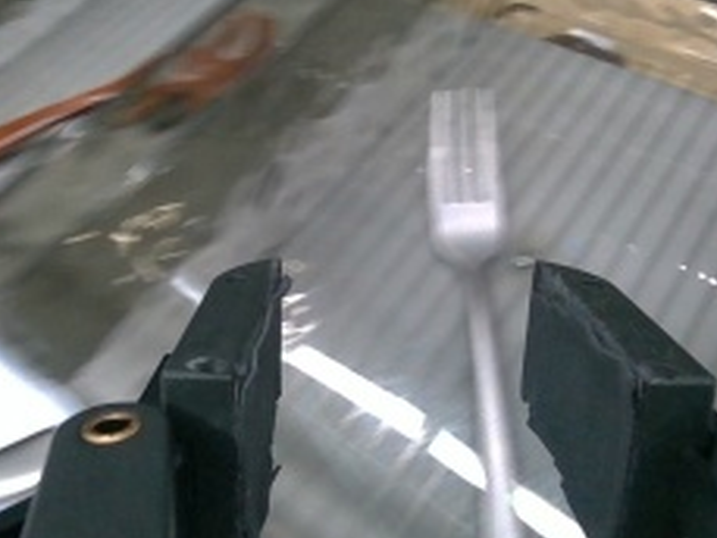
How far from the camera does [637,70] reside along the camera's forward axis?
0.285 m

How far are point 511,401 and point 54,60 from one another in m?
0.255

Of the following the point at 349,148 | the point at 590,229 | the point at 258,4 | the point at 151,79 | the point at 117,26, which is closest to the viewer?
the point at 151,79

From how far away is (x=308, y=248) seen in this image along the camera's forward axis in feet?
0.798

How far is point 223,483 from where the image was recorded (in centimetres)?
7.1

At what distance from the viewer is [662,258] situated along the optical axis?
23.5cm

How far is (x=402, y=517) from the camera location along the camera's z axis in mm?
191

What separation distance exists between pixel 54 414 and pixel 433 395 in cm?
12.0

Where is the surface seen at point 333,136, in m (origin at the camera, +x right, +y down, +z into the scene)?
(-0.010, -0.052, 0.268)

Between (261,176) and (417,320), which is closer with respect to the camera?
(417,320)

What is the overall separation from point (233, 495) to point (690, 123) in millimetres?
255

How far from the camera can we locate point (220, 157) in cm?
23.4

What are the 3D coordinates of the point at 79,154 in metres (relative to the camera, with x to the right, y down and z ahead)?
(-0.075, -0.031, 0.179)

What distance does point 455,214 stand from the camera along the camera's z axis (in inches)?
9.54

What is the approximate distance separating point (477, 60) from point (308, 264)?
0.401ft

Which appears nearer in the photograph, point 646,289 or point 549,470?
point 549,470

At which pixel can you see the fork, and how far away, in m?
(474,217), 0.241 m

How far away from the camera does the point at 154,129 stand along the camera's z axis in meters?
0.200
